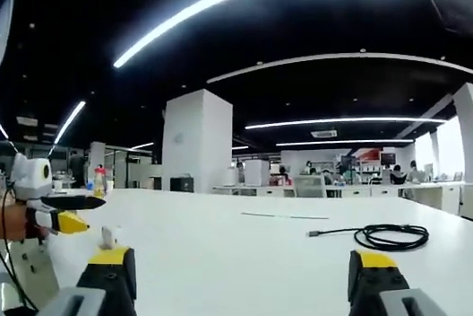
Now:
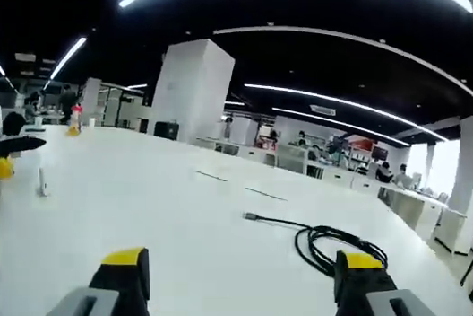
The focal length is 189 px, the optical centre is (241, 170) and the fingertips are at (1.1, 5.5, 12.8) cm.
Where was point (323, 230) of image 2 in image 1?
[372, 228]
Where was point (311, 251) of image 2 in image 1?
[370, 242]
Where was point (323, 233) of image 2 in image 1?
[373, 230]
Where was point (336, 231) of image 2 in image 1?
[381, 225]
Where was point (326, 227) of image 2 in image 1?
[373, 225]
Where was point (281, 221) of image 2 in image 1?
[338, 230]
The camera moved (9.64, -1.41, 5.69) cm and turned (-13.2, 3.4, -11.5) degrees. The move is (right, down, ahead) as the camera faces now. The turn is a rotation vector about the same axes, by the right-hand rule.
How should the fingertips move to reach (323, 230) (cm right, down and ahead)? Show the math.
Match in image 1: (372, 228)
Lens distortion: too large to triangulate
Depth by eye ~ 32.1 cm
Right of the camera ~ 15.6 cm
Down from the camera ~ 11.3 cm
Offset = (right, down, depth) - fingertips = (15.6, 11.3, 32.1) - (1.1, 5.5, 12.8) = (14.5, 5.8, 19.3) cm
Would the fingertips close on that exact spot? no
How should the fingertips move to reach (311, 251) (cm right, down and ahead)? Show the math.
Match in image 1: (370, 242)
Lens distortion: too large to triangulate
Depth by eye ~ 24.9 cm
Right of the camera ~ 10.4 cm
Down from the camera ~ 12.0 cm
Offset = (right, down, depth) - fingertips = (10.4, 12.0, 24.9) - (1.1, 5.5, 12.8) = (9.3, 6.5, 12.1) cm
Would the fingertips close on that exact spot? no
